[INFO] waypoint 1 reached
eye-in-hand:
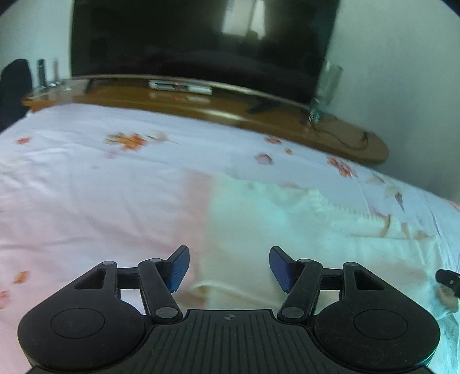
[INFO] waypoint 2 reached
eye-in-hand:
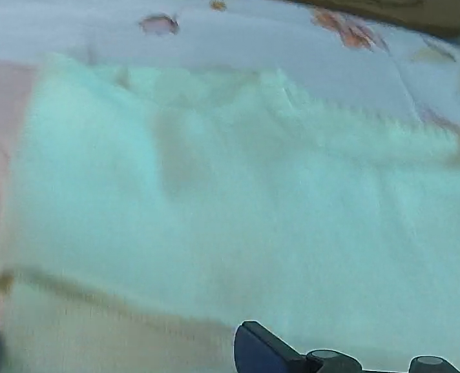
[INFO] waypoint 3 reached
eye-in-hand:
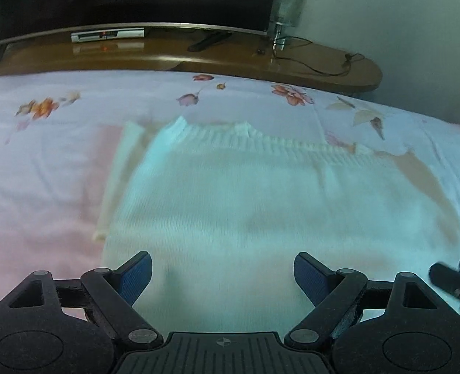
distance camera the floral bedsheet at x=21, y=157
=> It's 10.1 inches away.
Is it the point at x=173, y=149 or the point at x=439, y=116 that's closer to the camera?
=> The point at x=173, y=149 is the nearer one.
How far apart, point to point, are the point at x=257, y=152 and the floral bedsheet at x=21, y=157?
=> They're about 11.0 inches apart.
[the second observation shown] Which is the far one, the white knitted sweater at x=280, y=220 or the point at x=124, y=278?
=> The white knitted sweater at x=280, y=220 is more distant.
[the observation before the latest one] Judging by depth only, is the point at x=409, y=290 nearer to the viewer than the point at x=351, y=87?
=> Yes
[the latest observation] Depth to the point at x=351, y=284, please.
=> Approximately 3.5 inches.
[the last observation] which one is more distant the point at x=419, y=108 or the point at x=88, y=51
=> My answer is the point at x=419, y=108.
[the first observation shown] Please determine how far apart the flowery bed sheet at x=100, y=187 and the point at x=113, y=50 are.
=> Around 34.5 inches.
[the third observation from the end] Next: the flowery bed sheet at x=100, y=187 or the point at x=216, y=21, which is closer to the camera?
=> That's the flowery bed sheet at x=100, y=187.
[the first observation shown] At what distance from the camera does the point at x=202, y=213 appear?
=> The depth is 9.3 inches.
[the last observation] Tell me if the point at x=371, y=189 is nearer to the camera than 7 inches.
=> No
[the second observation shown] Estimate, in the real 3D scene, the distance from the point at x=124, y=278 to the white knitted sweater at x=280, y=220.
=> The distance is about 3.0 inches.
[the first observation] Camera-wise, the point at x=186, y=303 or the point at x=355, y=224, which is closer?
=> The nearer one is the point at x=186, y=303.
